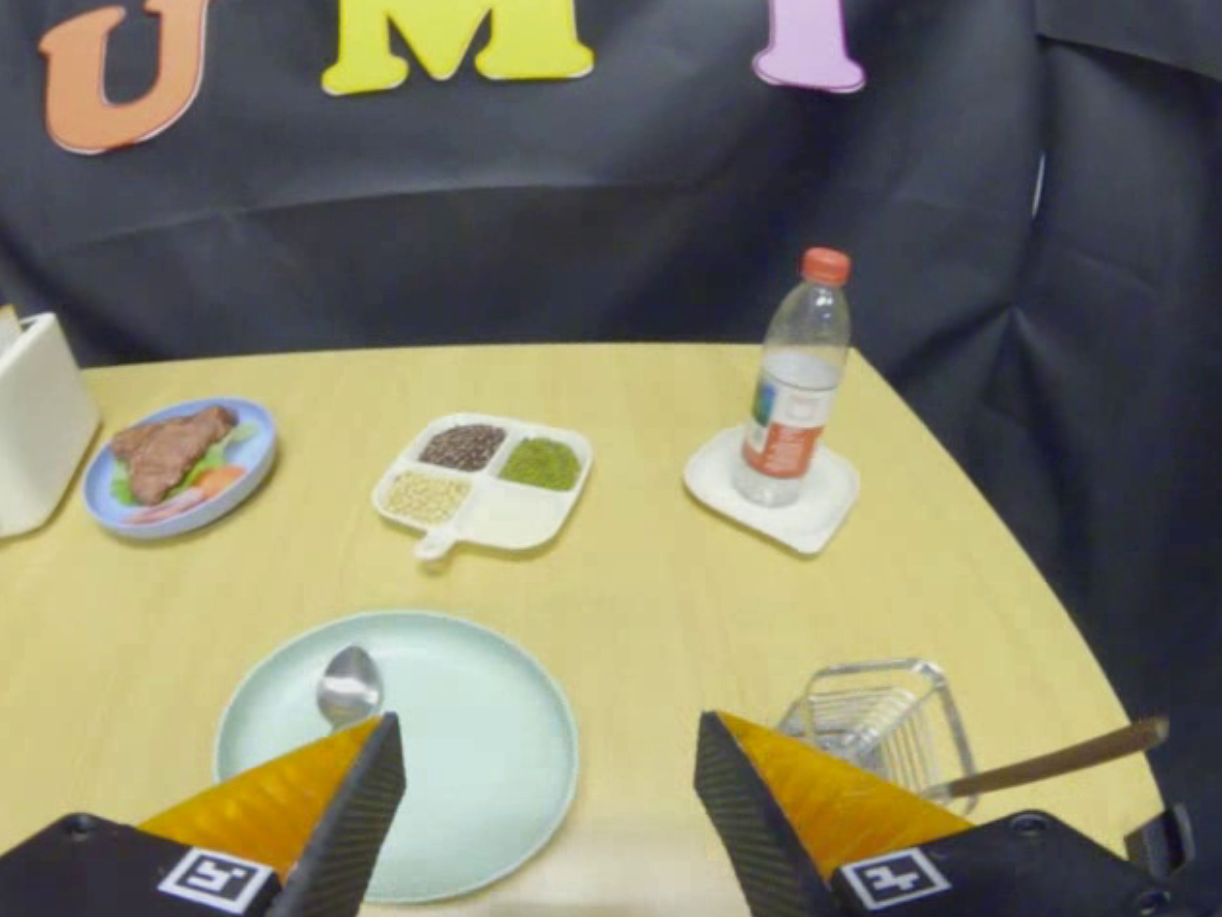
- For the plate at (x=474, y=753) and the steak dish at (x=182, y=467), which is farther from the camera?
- the steak dish
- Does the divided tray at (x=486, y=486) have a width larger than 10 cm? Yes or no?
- yes
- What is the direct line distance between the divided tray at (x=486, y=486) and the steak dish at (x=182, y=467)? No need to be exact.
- 29 cm
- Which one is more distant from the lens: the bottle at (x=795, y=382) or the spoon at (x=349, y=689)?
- the bottle
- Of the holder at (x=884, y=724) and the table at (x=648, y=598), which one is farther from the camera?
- the table
